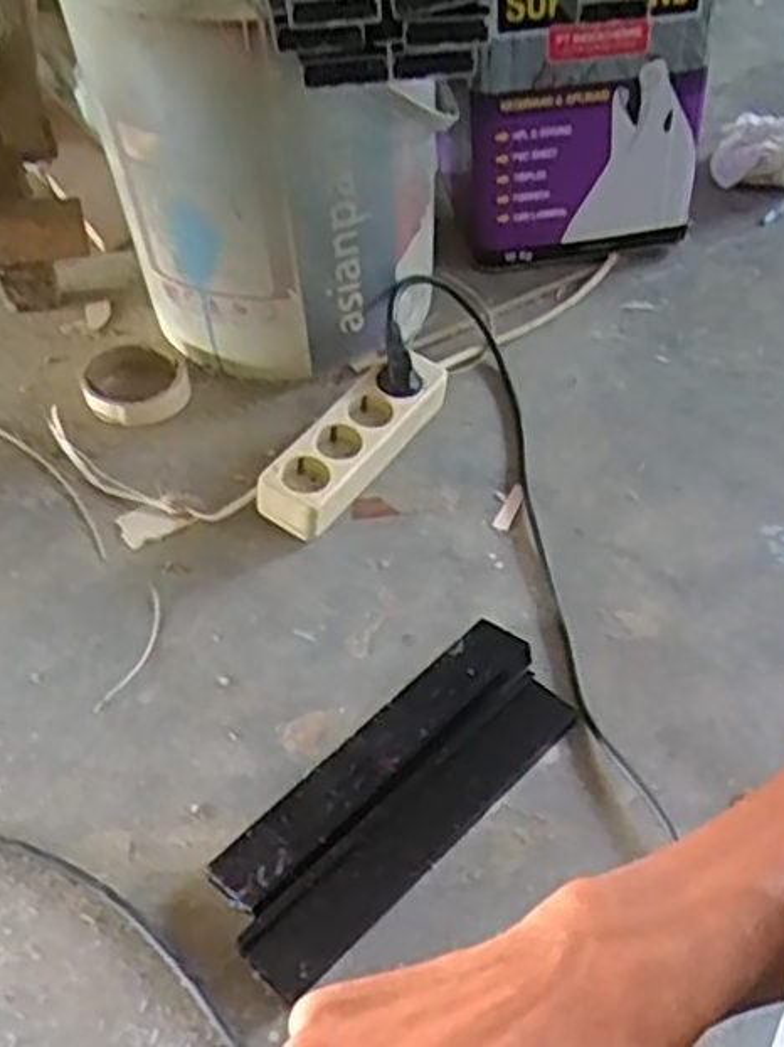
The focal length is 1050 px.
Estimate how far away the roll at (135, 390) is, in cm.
94.7
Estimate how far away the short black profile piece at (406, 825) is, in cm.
66.5
